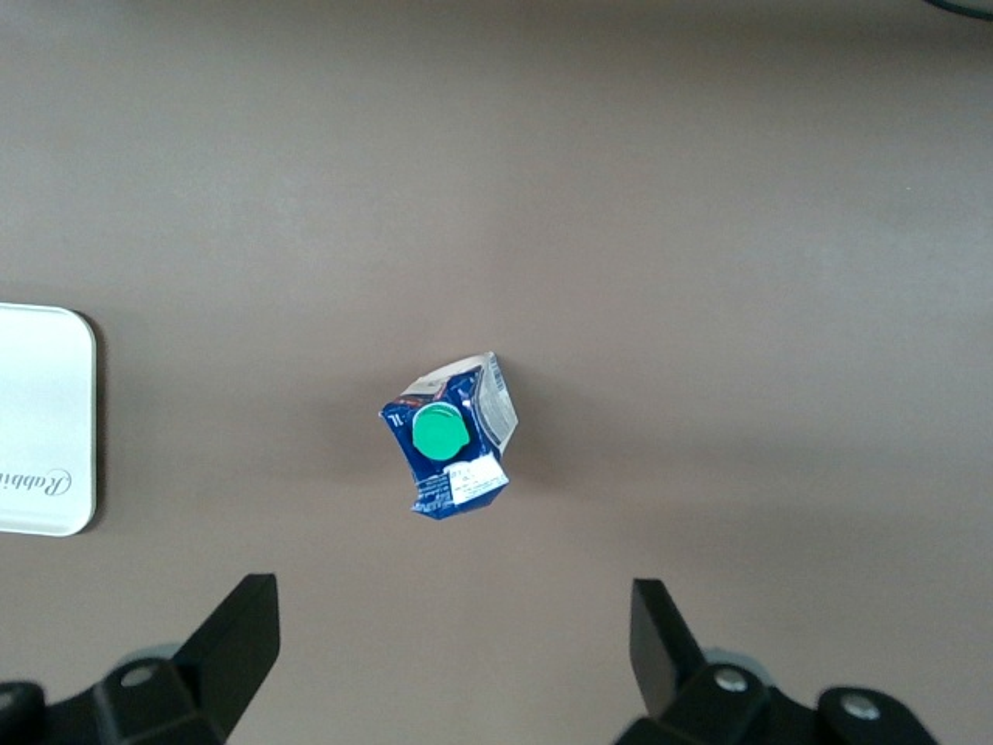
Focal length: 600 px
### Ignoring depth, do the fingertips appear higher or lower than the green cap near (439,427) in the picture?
lower

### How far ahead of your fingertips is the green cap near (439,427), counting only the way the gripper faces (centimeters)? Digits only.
19.1

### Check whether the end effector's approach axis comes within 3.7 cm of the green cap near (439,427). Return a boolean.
true

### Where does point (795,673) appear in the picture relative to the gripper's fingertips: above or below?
below

